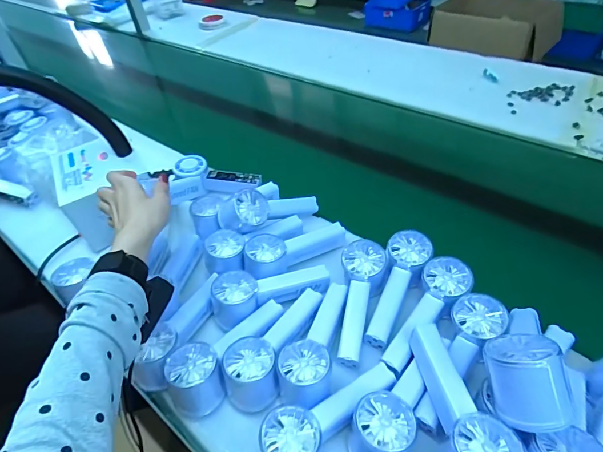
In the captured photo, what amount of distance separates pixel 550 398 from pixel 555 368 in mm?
25

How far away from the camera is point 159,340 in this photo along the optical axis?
0.42 meters

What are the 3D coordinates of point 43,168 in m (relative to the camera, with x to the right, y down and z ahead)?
(-0.449, -0.100, 0.650)

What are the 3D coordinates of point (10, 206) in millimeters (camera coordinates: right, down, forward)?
(-535, -35, 687)

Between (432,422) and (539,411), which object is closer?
(539,411)

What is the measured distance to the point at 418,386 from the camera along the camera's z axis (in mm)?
372

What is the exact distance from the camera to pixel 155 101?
1.49m

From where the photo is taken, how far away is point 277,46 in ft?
3.81

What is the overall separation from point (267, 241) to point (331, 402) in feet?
0.70

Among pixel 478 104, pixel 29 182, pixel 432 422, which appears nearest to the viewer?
pixel 432 422

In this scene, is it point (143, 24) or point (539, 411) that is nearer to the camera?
point (539, 411)

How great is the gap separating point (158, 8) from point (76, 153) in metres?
1.07

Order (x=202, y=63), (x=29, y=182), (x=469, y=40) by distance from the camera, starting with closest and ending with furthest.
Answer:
1. (x=29, y=182)
2. (x=202, y=63)
3. (x=469, y=40)

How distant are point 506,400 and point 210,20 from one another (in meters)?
1.43

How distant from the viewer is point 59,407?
240 mm

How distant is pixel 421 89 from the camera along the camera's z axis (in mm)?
903

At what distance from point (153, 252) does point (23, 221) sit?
11.84 inches

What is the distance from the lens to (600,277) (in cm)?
69.7

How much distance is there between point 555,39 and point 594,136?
183.7 cm

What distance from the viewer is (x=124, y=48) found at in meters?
1.45

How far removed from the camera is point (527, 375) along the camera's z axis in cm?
29.3

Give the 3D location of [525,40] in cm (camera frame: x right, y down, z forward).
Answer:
(115.2, -95.8, 192.4)
